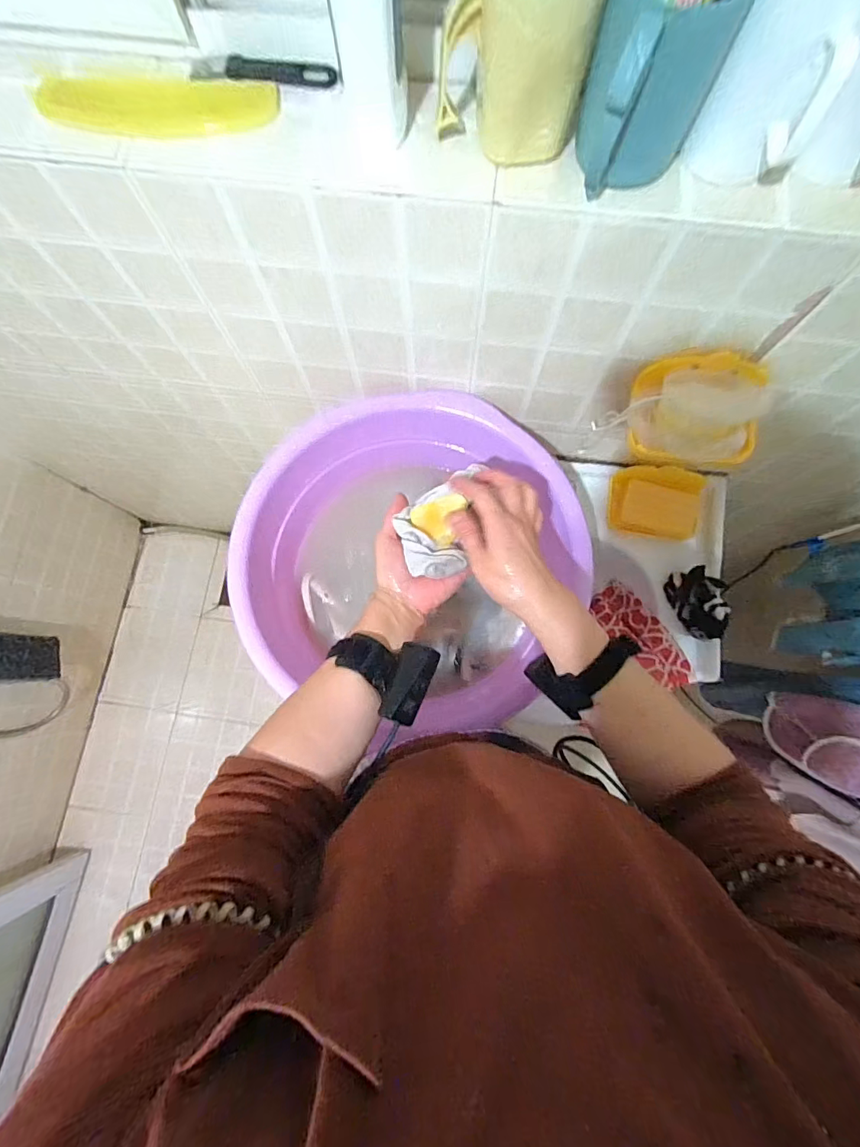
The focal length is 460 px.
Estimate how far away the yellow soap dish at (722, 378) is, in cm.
51.7
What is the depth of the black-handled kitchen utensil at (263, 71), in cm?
39.8
